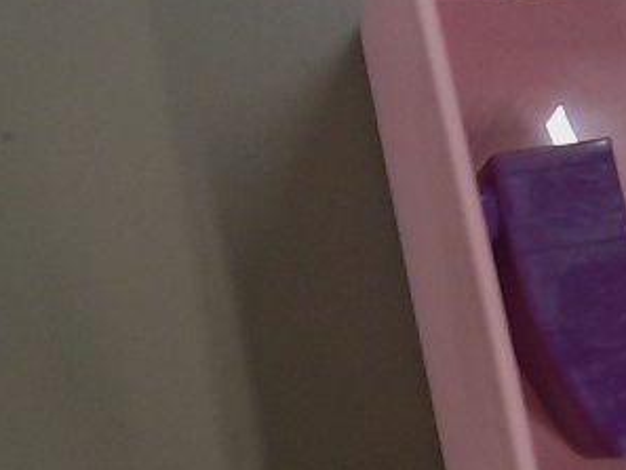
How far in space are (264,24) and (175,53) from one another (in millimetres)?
31

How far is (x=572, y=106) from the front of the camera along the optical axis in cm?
33.2

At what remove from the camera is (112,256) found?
1.004 feet

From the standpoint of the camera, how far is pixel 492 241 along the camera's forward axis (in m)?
0.291

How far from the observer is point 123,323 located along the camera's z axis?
0.301 meters

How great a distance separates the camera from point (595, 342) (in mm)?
277

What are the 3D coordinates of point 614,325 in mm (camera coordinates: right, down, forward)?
(87, 26, 279)

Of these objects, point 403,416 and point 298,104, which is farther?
point 298,104

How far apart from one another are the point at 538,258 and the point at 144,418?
0.127 metres

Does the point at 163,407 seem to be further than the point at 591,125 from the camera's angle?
No

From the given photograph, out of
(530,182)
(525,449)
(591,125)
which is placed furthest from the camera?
(591,125)

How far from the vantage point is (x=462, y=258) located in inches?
8.66

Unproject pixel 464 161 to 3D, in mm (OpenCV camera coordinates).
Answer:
(33, -16, 214)

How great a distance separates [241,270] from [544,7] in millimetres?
139

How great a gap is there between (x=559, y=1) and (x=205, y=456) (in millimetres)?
194

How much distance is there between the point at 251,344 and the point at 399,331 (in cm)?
4.7

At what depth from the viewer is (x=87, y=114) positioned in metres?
0.316

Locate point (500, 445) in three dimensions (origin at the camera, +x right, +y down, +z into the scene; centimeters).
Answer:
(4.2, 4.7, 21.3)

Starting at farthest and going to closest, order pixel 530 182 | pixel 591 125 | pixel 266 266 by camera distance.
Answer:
1. pixel 591 125
2. pixel 266 266
3. pixel 530 182

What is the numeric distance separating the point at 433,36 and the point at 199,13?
0.419 feet

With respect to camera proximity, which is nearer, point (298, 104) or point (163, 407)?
point (163, 407)

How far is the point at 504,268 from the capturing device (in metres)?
0.289

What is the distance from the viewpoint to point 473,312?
0.219 m
